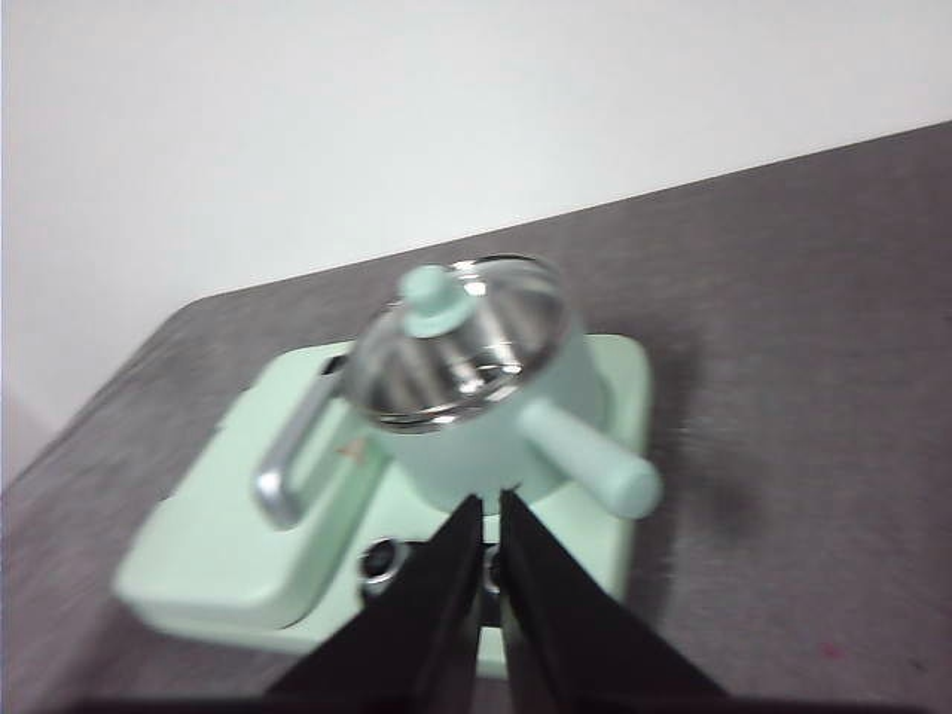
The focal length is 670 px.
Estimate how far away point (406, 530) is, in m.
0.43
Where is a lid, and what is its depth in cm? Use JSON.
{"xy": [478, 326], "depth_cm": 42.6}
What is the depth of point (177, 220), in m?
0.98
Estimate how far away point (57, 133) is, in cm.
92.2
